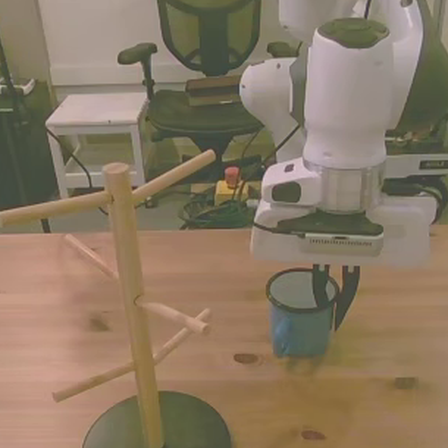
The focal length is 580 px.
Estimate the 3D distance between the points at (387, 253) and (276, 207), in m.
0.134
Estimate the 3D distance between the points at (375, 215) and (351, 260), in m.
0.061
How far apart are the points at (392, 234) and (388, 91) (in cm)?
15.6
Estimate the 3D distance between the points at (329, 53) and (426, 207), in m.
0.200
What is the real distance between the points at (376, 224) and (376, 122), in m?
0.118
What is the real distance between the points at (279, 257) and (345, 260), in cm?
7.5
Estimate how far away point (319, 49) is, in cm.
54.7
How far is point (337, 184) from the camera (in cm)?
58.7
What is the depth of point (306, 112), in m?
0.585
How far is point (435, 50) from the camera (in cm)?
61.9
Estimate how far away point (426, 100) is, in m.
0.619
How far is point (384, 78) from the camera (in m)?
0.543
